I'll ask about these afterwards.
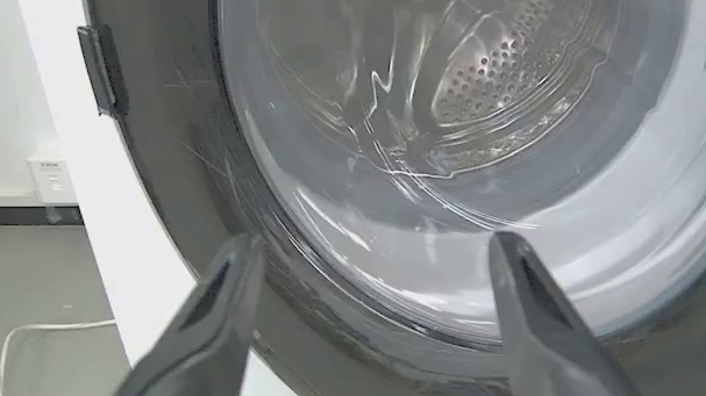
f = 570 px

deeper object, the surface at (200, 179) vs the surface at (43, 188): The surface at (43, 188)
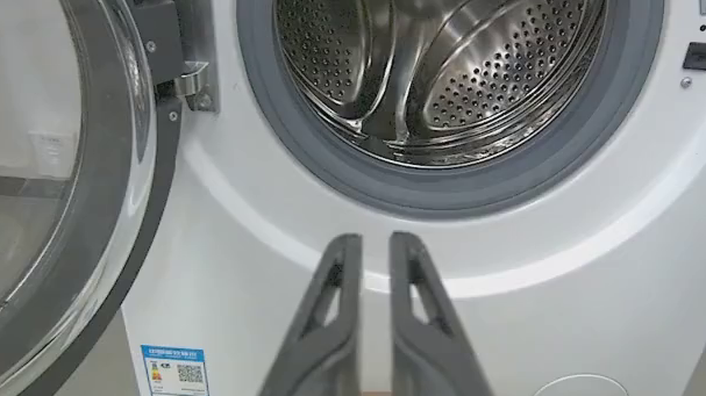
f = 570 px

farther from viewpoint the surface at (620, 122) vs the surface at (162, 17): The surface at (620, 122)
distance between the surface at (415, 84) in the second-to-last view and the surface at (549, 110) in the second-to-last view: 108 millimetres
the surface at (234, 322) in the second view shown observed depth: 580 millimetres
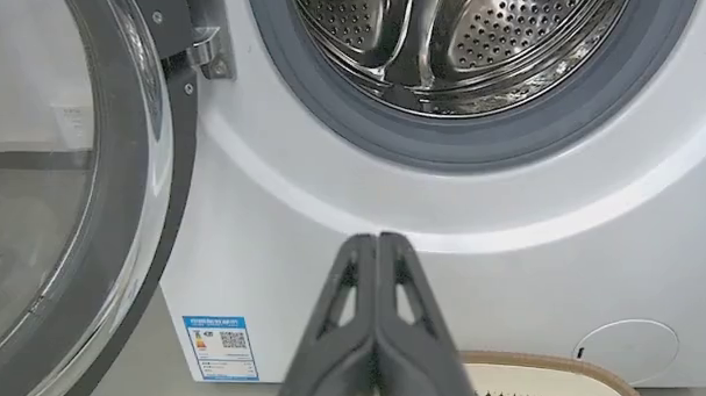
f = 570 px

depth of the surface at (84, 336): 304 millimetres
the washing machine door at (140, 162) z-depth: 309 millimetres
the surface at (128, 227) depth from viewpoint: 320 millimetres
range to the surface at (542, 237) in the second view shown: 524 millimetres
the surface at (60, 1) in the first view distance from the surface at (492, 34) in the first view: 302 millimetres
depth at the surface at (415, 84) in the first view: 447 millimetres
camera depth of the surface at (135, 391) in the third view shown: 710 millimetres
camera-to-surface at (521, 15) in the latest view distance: 768 millimetres
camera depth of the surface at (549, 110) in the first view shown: 443 millimetres
